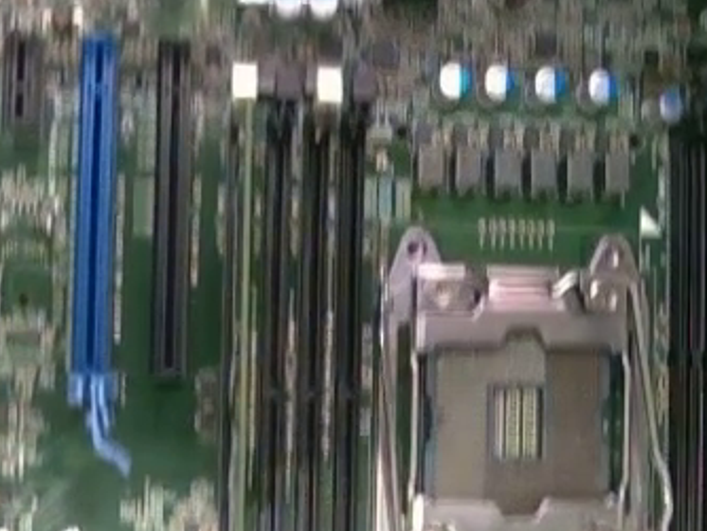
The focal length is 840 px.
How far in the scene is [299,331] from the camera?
0.744 feet

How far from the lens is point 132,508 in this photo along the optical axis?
8.50 inches

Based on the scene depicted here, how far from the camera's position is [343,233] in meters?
0.231

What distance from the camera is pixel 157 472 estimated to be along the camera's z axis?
0.218 m

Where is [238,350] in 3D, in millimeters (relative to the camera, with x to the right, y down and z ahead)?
(-31, 23, 224)

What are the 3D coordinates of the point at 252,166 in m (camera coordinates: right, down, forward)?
(-0.028, -0.027, 0.228)

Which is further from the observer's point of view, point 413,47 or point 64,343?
point 413,47

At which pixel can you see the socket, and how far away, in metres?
(515, 417), 0.235 metres

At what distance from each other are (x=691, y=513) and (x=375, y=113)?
0.463 ft

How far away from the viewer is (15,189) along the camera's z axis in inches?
8.57

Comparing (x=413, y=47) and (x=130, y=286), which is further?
(x=413, y=47)

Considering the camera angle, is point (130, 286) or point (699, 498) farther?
point (699, 498)

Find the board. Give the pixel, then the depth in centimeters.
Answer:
(3, 280), 21.5 centimeters

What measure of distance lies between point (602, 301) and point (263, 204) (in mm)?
97

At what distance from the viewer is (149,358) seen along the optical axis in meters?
0.220

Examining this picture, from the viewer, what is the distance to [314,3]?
228 millimetres

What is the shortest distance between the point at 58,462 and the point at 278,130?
0.108m

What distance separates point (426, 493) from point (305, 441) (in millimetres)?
36

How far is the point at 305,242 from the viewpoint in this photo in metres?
0.229
